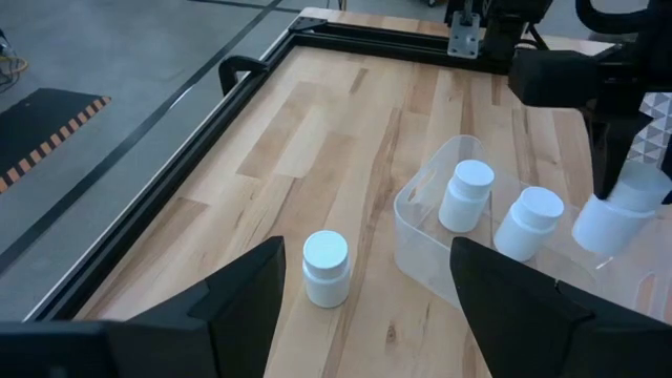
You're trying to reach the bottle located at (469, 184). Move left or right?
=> right
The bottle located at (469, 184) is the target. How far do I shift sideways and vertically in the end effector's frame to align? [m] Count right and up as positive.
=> (0.113, -0.046)
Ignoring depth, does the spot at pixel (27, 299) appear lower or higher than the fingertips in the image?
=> lower
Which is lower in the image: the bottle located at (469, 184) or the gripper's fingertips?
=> the gripper's fingertips
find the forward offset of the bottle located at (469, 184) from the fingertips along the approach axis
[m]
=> 0.209
